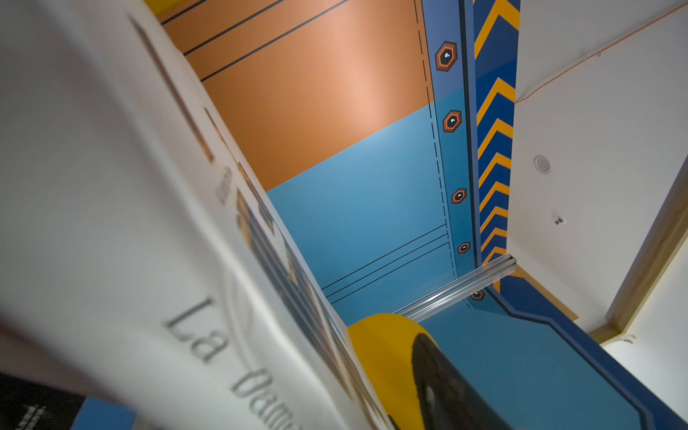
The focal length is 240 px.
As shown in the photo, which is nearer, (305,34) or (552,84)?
(305,34)

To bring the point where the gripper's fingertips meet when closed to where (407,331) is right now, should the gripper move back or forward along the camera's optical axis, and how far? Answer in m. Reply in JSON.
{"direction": "forward", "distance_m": 0.336}

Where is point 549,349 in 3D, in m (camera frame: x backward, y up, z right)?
(-0.623, -0.335, 0.554)

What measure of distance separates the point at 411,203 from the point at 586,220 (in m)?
1.891

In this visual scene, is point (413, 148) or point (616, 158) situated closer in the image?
point (413, 148)

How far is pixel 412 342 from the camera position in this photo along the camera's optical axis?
1.366 feet

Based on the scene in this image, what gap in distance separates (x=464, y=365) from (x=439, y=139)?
0.580 m

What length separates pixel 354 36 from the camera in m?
0.393

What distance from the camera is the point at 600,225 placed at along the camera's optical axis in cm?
160.1

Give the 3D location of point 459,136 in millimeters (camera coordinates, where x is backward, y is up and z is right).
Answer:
(-538, 155, 277)

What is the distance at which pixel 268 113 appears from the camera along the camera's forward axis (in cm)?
41.8

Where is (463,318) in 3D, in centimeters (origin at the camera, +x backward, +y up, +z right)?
(-75.3, -31.4, 40.2)

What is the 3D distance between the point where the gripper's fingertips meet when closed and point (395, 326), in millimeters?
399

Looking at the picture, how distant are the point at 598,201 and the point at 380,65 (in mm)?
1964

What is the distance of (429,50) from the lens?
0.433 metres

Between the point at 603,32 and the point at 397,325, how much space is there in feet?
5.653

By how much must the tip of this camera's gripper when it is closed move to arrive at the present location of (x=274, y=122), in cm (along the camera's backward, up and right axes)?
(-33.4, 19.7, -10.7)

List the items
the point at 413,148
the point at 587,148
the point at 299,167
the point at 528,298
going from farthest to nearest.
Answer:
1. the point at 587,148
2. the point at 528,298
3. the point at 413,148
4. the point at 299,167

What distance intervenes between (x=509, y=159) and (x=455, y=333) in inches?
19.42

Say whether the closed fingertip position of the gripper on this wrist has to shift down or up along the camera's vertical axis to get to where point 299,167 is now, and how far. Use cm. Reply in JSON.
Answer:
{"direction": "up", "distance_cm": 13.1}

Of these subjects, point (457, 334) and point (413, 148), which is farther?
point (457, 334)

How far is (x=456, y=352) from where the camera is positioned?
2.286ft

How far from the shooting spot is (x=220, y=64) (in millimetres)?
367

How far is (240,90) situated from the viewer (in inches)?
15.34

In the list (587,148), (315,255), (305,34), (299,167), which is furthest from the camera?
(587,148)

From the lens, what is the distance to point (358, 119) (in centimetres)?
46.2

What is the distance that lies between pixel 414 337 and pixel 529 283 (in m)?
0.577
